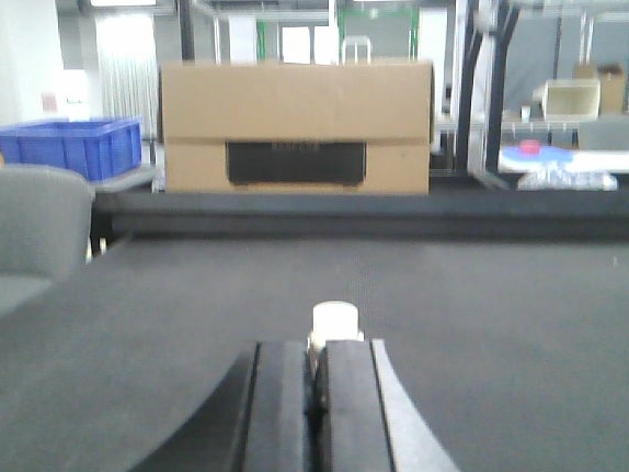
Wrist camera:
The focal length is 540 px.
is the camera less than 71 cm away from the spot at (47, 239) no
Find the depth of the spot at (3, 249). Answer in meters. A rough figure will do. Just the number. 1.19
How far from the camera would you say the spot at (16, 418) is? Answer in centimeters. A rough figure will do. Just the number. 42
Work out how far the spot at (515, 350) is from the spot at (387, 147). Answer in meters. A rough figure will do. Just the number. 0.45
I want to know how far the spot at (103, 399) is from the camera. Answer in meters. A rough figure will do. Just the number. 0.45
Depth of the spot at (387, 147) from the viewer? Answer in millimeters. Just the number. 895
